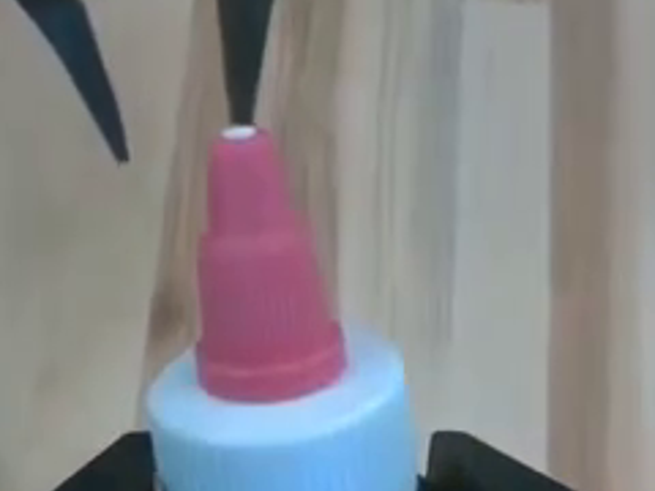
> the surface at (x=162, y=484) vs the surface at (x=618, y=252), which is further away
The surface at (x=618, y=252).
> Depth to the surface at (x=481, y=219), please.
17 in.
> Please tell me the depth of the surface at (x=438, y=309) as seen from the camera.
16 in.
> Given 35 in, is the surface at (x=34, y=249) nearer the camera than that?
Yes.
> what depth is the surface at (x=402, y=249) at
16 in.
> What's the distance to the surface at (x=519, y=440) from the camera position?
15 in.
